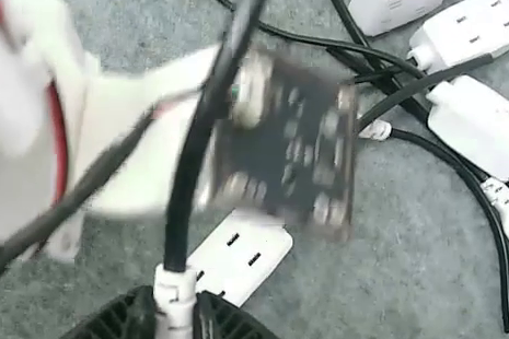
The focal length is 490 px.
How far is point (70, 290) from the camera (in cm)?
21.9
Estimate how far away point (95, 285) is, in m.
0.220
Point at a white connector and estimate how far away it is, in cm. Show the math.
Location: (479, 26)
Endpoints: (449, 7), (474, 57)
Size in the image = √((474 - 449)² + (57 - 7)²) = 56 px
Physical size ≈ 2.9 cm
Depth = focal length × physical size / size in the image = 490 × 2.9 / 56 = 25.4 cm
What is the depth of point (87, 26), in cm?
24.1
